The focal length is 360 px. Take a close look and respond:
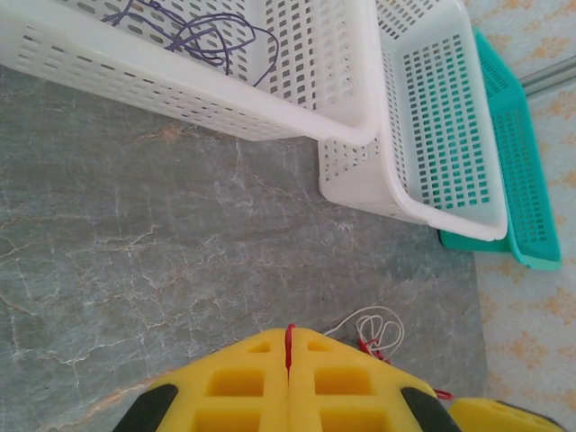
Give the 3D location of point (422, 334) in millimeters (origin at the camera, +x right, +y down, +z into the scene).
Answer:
(175, 148, 443)

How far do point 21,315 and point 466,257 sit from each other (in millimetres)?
595

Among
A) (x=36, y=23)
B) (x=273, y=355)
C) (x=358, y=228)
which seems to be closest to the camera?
(x=273, y=355)

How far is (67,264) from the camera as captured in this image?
0.661ft

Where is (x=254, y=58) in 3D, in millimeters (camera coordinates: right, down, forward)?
(-27, -145, 324)

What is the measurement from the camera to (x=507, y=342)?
618 millimetres

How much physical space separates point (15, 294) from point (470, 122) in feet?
1.657

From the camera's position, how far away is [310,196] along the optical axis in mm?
353

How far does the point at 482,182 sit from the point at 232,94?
0.388m

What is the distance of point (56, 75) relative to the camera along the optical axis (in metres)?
0.200

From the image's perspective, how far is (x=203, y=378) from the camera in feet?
0.219

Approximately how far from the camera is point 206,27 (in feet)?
0.978

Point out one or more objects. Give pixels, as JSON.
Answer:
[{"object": "thin red wire cable", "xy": [288, 344]}]

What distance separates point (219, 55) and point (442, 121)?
0.329 metres

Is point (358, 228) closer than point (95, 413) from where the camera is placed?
No

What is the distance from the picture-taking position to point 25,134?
200 millimetres

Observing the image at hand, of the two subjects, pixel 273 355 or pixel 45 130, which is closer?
pixel 273 355

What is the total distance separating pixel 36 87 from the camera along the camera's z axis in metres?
0.209
